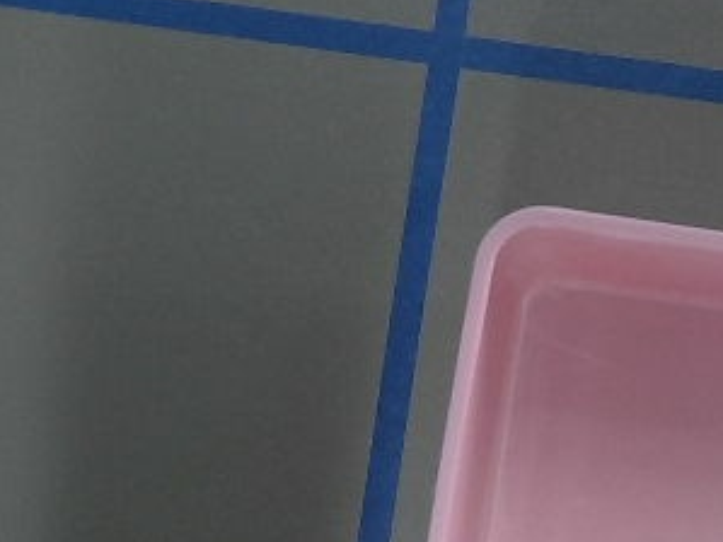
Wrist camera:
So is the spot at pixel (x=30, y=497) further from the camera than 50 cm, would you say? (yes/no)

no

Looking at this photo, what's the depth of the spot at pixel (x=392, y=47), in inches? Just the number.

13.8

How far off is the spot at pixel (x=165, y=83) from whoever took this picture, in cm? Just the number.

36.1

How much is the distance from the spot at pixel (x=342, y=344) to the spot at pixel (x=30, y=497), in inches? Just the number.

4.3

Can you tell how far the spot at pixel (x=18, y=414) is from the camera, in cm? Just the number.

36.2

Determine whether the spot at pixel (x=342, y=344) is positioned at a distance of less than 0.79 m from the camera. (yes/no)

yes

